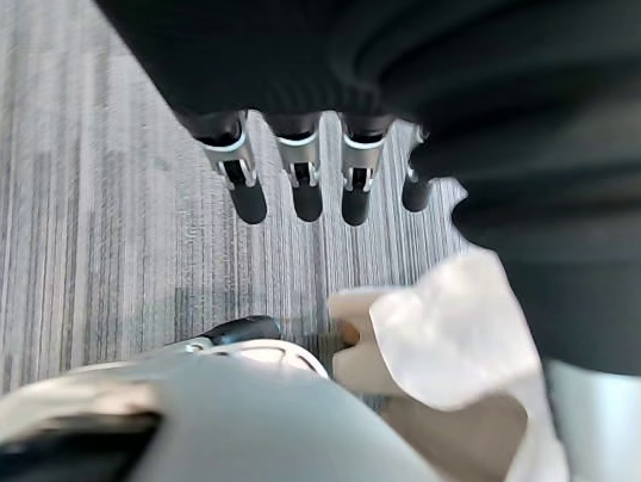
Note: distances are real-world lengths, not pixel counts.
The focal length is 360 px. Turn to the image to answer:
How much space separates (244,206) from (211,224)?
16.10 inches

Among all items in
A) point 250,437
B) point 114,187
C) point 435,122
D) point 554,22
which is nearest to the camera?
point 554,22

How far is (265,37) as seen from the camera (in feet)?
0.217

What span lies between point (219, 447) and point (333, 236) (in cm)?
47.8

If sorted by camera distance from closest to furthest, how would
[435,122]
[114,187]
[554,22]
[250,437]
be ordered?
[554,22], [435,122], [250,437], [114,187]

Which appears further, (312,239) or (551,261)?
(312,239)

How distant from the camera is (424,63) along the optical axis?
0.191 feet

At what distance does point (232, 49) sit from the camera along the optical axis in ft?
0.229

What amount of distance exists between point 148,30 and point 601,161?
0.079m

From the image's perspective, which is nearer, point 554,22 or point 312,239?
point 554,22

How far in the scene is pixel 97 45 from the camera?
573 millimetres

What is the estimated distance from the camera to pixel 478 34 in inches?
2.00

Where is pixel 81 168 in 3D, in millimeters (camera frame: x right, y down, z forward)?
(-340, -103, 537)

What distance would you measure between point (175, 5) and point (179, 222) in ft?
1.703

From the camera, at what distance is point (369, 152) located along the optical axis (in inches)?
5.92

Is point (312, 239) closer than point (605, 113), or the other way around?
point (605, 113)

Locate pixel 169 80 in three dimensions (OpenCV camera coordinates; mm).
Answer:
(-32, -34, 80)

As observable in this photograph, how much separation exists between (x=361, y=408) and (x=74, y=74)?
25.13 inches

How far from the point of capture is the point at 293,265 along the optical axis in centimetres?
57.6

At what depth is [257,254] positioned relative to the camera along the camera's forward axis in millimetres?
564

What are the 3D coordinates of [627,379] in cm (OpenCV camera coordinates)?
(5.6, 2.5, 6.3)

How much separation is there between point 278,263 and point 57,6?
51.8cm

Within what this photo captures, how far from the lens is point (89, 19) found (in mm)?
579
